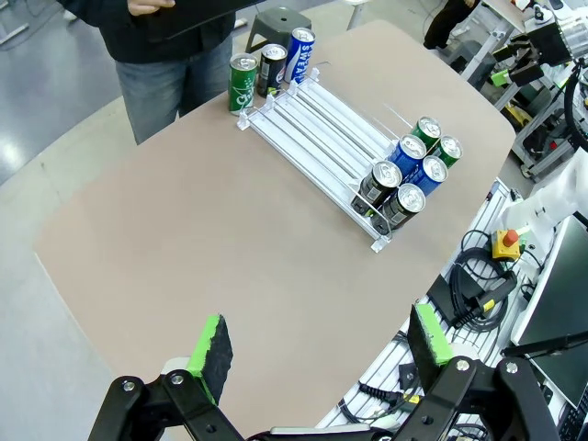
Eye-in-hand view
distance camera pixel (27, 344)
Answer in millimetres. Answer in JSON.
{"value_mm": 1096}

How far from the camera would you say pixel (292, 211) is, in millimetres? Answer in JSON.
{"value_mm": 608}

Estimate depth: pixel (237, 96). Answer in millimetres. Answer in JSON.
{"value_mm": 624}

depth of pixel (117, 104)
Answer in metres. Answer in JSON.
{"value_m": 1.648}

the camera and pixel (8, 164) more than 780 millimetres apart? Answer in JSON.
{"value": true}

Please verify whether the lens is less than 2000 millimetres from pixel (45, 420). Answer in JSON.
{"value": true}

